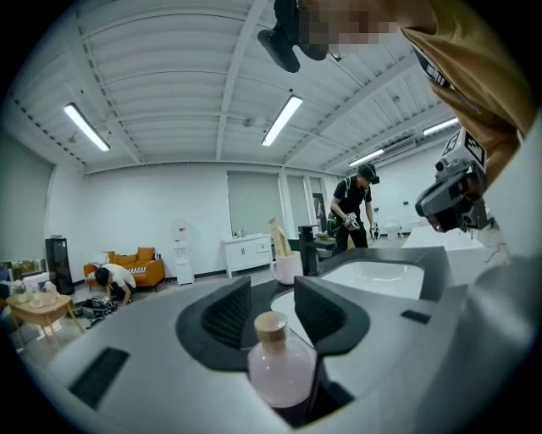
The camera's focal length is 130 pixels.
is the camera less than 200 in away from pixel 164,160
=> yes
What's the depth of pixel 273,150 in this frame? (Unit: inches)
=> 118 in
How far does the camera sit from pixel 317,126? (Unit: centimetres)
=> 223 cm
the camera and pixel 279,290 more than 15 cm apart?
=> yes
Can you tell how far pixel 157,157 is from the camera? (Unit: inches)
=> 83 in
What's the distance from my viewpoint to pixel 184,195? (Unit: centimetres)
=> 247 cm
